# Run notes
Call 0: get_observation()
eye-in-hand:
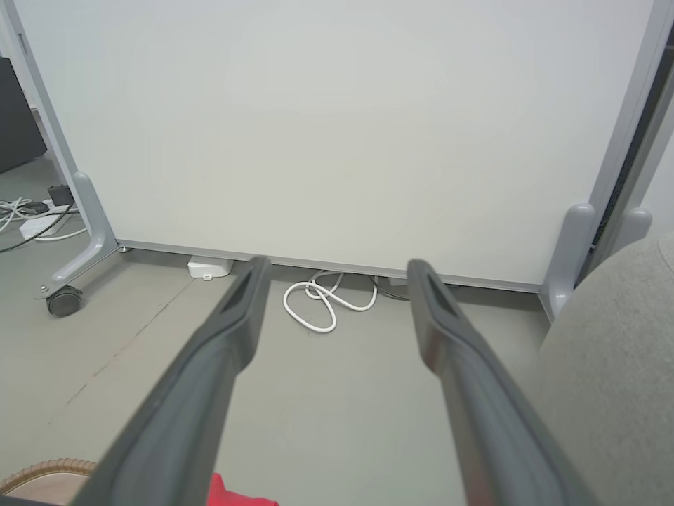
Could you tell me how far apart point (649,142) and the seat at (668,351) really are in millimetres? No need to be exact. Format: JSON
{"value_mm": 404}
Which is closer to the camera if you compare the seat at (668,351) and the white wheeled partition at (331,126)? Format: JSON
{"value": "seat"}
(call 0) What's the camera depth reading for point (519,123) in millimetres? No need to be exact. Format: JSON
{"value_mm": 477}
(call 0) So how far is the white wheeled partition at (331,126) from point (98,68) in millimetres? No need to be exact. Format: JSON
{"value_mm": 423}
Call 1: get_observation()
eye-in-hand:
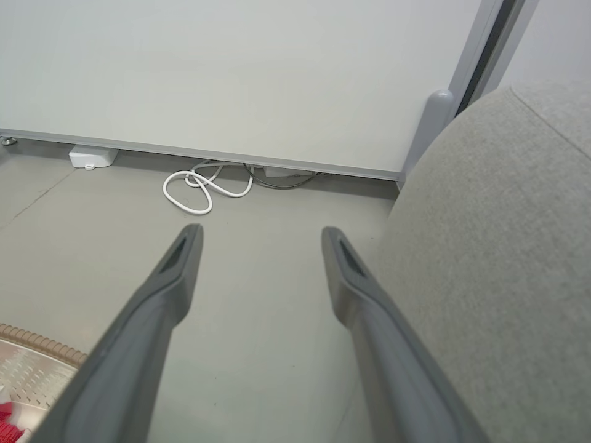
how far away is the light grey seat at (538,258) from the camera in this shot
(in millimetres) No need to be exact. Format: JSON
{"value_mm": 139}
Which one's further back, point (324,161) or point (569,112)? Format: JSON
{"value": "point (324,161)"}
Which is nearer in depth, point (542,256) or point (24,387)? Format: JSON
{"value": "point (542,256)"}
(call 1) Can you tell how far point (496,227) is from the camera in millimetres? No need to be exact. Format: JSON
{"value_mm": 170}
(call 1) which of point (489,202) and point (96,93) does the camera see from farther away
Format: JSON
{"value": "point (96,93)"}
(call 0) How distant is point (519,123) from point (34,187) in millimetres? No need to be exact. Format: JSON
{"value_mm": 1838}
